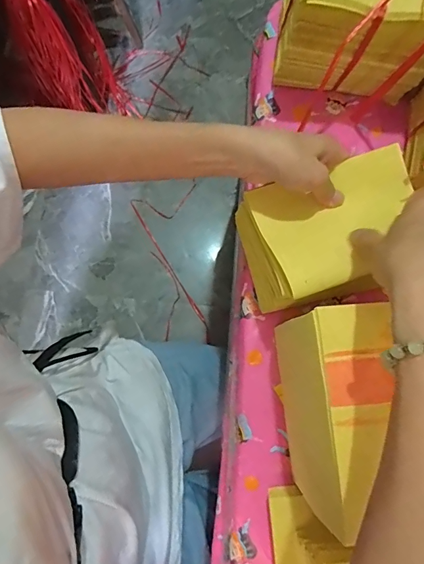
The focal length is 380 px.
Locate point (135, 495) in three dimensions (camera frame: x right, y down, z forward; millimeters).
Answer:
(-93, 257, 471)

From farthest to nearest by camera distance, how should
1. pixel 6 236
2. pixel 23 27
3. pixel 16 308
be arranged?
pixel 16 308 > pixel 23 27 > pixel 6 236

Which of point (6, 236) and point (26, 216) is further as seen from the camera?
point (26, 216)

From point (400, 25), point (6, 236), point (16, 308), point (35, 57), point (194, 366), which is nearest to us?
point (6, 236)

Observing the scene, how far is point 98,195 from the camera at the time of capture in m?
1.204

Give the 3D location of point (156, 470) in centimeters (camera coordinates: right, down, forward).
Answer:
(-7.8, 26.3, 54.7)

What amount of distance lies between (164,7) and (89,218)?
2.621ft

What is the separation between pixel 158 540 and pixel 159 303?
728 millimetres

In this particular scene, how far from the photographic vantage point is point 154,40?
50.21 inches

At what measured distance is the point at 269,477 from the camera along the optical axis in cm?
41.1

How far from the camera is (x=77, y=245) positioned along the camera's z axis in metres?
1.197

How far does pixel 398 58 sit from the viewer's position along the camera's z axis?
40.9 centimetres

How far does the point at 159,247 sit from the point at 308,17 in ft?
2.948

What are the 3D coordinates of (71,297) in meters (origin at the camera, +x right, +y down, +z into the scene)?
(-0.436, 0.048, 1.170)

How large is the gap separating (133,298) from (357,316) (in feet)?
3.140

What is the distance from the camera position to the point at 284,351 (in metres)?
0.489

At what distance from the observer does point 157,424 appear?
55.8 centimetres

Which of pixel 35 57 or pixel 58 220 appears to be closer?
pixel 35 57

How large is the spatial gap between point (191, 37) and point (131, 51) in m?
0.211

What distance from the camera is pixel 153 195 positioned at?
1.227 metres

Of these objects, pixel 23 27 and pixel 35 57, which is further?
pixel 35 57

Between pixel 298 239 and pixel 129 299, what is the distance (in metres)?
0.895

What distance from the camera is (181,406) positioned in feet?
1.940
